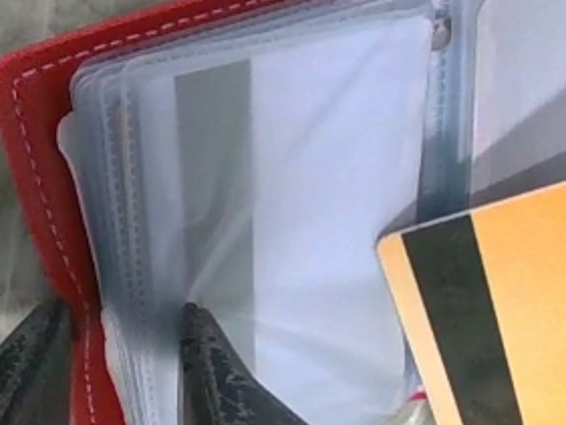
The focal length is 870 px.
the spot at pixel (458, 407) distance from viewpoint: 19.6 cm
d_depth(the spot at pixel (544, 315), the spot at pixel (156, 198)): 4.7 cm
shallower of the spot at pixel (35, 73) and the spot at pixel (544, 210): the spot at pixel (35, 73)
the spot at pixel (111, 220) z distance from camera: 13.6 cm
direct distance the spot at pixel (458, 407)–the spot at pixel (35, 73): 11.9 cm
